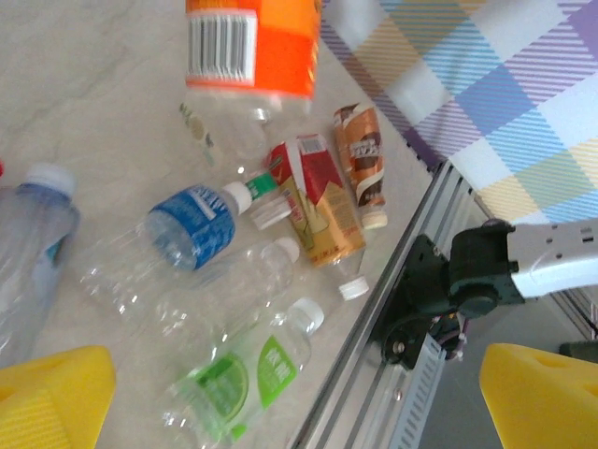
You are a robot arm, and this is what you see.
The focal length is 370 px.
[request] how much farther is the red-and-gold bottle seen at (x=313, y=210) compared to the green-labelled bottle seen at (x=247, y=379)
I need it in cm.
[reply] 10.6
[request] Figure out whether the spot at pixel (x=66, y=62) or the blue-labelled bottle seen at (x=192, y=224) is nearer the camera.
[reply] blue-labelled bottle seen at (x=192, y=224)
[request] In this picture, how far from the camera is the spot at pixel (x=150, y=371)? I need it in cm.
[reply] 29.3
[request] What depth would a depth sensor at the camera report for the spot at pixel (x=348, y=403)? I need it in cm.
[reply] 38.5
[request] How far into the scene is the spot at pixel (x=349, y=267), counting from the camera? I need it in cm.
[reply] 45.5
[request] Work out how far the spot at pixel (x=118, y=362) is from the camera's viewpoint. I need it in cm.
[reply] 28.2
